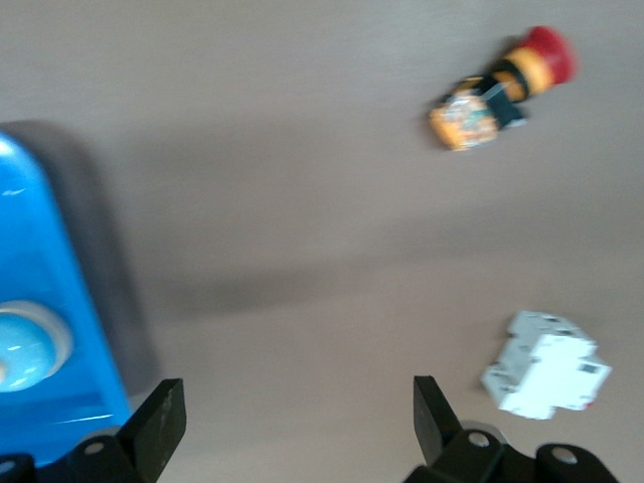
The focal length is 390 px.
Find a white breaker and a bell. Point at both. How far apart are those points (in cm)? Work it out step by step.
White breaker: at (546, 364), depth: about 29.2 cm
Bell: at (24, 347), depth: about 26.4 cm
Offset across the image: about 37.4 cm
Depth offset = 29.2 - 26.4 = 2.8 cm
Total distance = sqrt(offset across the image^2 + depth offset^2) = sqrt(37.4^2 + 2.8^2) = 37.5 cm
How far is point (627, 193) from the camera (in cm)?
28.2
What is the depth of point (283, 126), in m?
0.253
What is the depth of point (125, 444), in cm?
11.2
